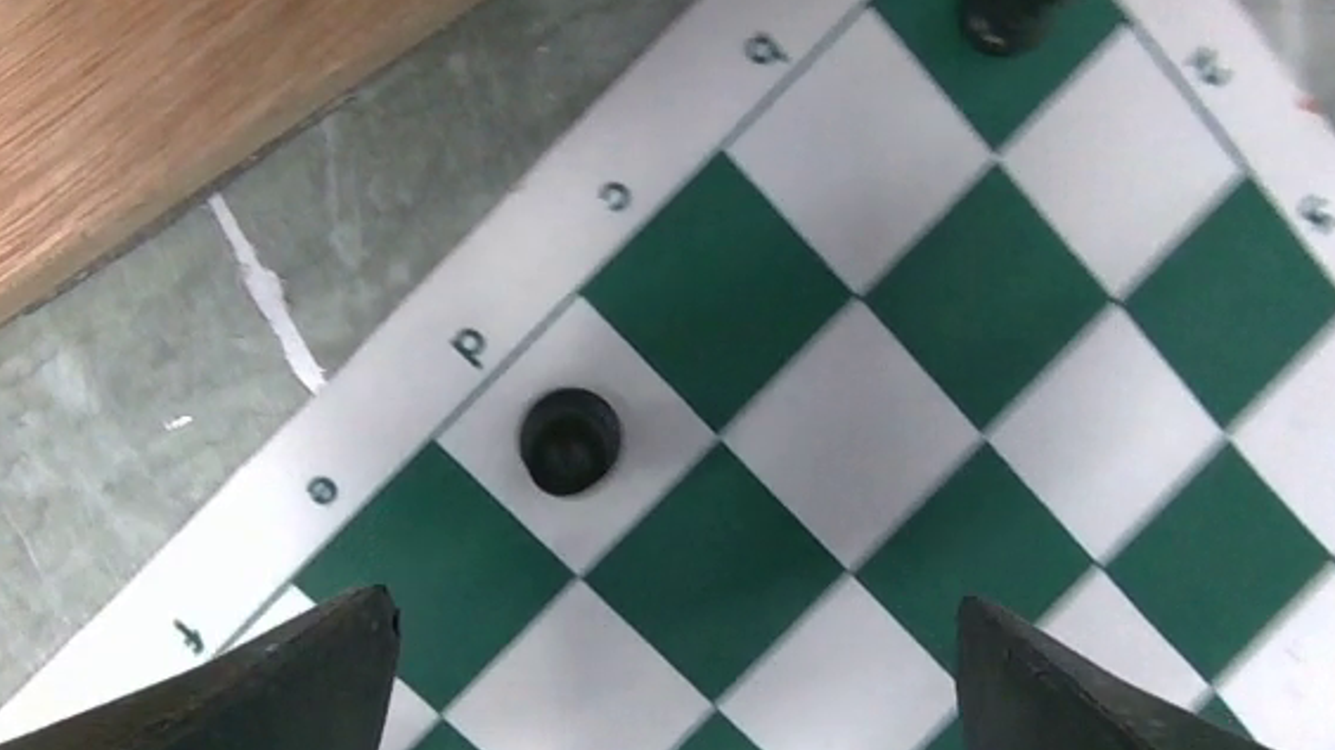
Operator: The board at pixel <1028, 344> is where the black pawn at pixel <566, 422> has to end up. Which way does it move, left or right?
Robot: right
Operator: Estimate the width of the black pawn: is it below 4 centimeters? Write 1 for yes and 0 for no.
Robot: 1
